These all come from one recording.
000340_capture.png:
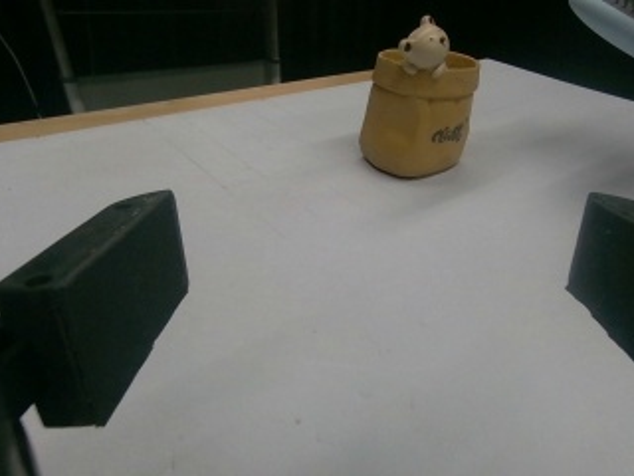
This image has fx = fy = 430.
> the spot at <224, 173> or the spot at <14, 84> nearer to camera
spot at <224, 173>
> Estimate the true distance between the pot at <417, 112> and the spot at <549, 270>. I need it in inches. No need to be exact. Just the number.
5
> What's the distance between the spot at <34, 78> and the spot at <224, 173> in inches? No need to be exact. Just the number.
57
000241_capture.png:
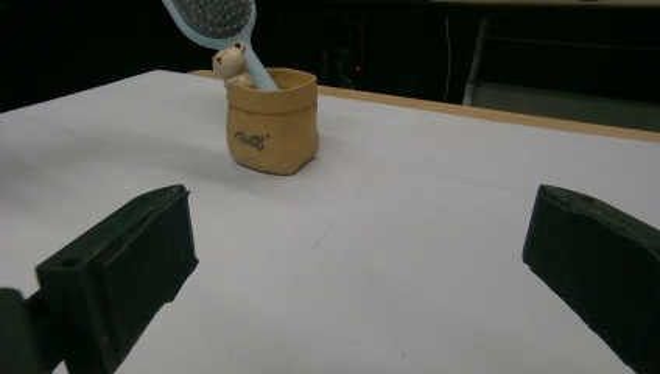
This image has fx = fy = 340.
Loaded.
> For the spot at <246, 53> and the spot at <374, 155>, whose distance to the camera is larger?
spot at <374, 155>
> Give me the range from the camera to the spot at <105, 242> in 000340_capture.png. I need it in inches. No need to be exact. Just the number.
3
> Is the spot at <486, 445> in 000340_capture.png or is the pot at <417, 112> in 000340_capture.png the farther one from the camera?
pot at <417, 112> in 000340_capture.png
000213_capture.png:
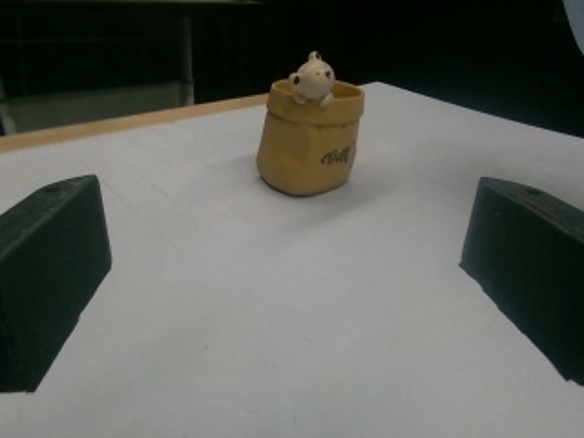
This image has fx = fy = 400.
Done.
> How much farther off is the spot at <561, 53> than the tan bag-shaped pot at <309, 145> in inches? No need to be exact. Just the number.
31
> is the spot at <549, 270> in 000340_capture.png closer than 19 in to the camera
Yes.
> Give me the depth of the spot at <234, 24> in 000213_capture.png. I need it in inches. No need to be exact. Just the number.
86
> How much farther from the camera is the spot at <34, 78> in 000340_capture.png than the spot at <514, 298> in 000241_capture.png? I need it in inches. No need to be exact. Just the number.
49
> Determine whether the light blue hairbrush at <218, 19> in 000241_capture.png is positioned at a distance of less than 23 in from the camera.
Yes.
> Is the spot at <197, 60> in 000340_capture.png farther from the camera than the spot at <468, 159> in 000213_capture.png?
Yes.
